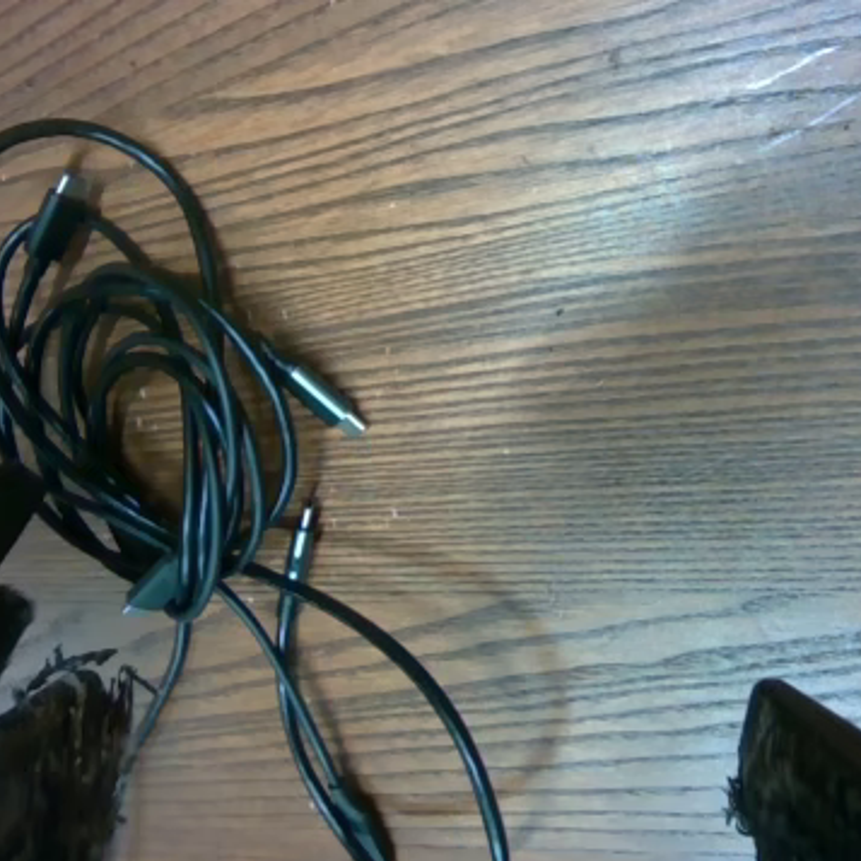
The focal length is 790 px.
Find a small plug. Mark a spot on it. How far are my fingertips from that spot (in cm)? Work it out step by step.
Where the fingertips would meet: pixel (440, 717), depth ≈ 9.5 cm
Small plug: pixel (66, 206), depth ≈ 24.9 cm
Forward = object depth − fingertip depth = 24.9 − 9.5 = 15.4 cm
Right of the fingertips ≈ -12.0 cm
Down from the fingertips ≈ -10.7 cm
Distance = √(forward² + right² + down²) = √(15.4² + (-12.0)² + (-10.7)²) = 22.3 cm
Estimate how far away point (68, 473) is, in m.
0.259
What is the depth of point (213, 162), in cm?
23.5
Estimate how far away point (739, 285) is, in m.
0.192
